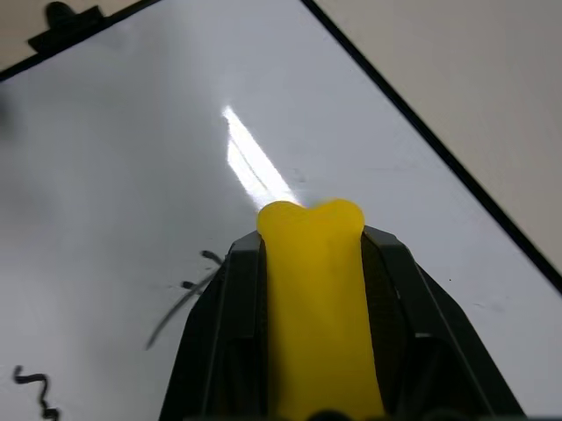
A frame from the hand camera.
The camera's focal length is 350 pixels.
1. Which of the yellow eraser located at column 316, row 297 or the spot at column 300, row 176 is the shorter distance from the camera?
The yellow eraser located at column 316, row 297.
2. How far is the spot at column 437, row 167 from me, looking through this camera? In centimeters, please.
Roughly 12.1 cm.
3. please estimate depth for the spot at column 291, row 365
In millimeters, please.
Roughly 80 mm.
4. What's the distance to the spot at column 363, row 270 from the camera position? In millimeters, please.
Roughly 90 mm.
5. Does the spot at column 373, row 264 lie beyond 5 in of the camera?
No.
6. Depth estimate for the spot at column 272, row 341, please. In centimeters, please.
Roughly 8.3 cm.
